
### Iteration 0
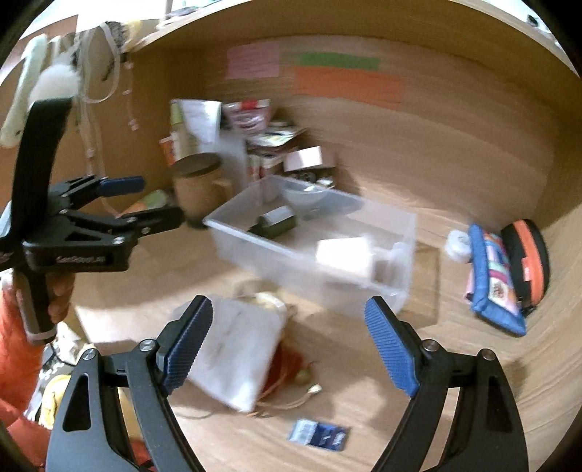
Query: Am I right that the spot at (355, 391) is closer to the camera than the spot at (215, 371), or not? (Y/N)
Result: N

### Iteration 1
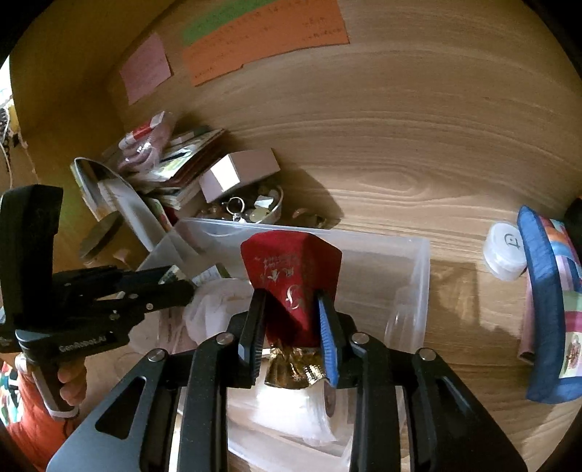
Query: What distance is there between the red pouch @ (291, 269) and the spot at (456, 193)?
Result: 8.0 inches
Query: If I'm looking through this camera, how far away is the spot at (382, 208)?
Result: 9.8 inches
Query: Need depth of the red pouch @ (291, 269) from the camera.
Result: 4.6 inches
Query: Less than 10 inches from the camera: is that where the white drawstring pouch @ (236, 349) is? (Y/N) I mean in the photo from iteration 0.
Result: Y
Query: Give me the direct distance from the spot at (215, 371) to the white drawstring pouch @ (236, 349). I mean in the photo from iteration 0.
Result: 1.0 inches

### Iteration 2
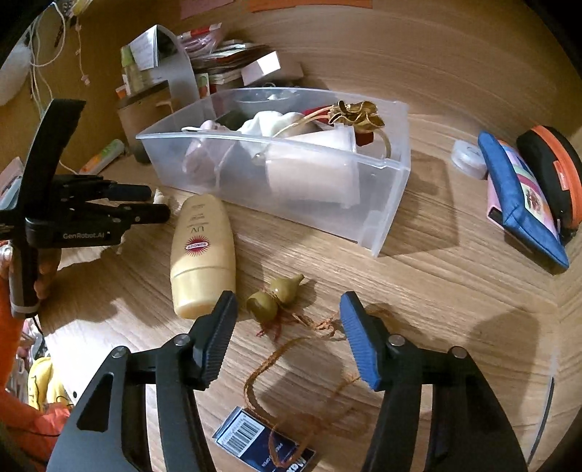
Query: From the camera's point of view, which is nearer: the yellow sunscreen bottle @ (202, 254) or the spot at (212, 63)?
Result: the yellow sunscreen bottle @ (202, 254)
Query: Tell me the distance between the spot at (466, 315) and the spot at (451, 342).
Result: 1.1 inches
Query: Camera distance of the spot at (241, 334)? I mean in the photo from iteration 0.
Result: 7.0 inches
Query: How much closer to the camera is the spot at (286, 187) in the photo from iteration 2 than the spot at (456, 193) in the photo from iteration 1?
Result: 1.1 inches
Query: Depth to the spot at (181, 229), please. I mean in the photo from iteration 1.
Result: 9.7 inches
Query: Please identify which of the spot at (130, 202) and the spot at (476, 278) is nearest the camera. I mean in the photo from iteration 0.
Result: the spot at (476, 278)
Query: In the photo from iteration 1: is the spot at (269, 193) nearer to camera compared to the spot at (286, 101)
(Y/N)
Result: N
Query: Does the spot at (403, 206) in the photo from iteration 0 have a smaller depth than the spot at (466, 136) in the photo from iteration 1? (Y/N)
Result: N
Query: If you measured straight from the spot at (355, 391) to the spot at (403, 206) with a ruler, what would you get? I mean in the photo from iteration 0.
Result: 13.5 inches
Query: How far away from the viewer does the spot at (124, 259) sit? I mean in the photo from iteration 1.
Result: 7.9 inches
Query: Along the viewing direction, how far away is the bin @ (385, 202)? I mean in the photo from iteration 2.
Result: 4.9 inches
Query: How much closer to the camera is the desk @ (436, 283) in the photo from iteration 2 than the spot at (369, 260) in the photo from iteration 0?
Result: 3.8 inches
